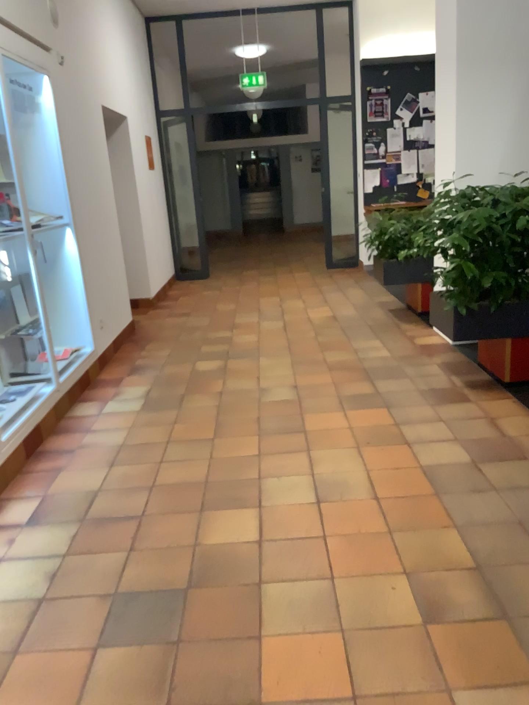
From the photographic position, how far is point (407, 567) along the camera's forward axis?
204 cm

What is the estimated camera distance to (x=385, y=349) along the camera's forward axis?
447cm

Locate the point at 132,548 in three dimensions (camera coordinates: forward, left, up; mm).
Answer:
(2273, 505, -784)

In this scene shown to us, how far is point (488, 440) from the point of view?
2.90 metres

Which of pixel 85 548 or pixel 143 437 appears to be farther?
pixel 143 437

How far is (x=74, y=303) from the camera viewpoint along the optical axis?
14.7 feet

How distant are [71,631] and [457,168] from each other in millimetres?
3759

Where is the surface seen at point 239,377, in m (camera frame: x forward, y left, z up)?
(4.13, 0.17, -0.23)

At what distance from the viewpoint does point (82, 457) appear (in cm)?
307

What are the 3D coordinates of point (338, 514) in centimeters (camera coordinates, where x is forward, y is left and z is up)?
(239, -31, -69)

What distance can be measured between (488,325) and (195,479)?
79.5 inches

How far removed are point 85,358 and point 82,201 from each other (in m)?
1.33

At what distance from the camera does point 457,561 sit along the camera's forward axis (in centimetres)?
205

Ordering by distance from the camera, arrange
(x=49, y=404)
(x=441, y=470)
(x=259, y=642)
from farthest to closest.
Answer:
1. (x=49, y=404)
2. (x=441, y=470)
3. (x=259, y=642)

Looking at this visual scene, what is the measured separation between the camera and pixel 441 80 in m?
4.12

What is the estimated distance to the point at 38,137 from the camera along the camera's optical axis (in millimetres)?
4027

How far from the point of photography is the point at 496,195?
3514 millimetres

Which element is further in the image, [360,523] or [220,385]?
[220,385]

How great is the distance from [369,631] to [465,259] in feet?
7.74

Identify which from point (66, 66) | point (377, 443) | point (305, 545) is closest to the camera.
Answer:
point (305, 545)

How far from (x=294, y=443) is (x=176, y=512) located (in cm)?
80

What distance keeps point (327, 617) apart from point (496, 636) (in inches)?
19.4

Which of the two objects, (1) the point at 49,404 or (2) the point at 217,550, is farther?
(1) the point at 49,404
